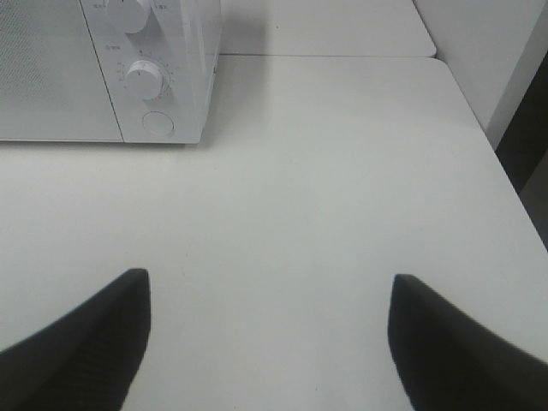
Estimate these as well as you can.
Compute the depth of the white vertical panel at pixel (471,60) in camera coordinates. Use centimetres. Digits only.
60.8
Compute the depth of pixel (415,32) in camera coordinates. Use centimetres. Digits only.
74.4
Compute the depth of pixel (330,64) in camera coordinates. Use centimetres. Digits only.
67.1
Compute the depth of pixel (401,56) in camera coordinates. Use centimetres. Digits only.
68.9
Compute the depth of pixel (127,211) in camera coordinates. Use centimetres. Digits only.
45.4
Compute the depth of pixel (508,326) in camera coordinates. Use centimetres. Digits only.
36.7
